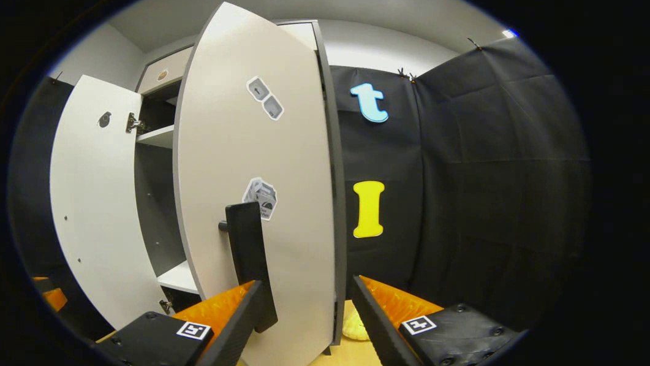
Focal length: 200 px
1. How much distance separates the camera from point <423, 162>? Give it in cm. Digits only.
105.5
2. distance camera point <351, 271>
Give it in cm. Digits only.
101.0
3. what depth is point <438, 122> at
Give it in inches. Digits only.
35.8
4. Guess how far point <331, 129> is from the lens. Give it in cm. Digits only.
33.7
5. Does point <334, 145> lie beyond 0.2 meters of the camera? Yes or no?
Yes.
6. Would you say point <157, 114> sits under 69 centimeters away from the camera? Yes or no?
Yes.
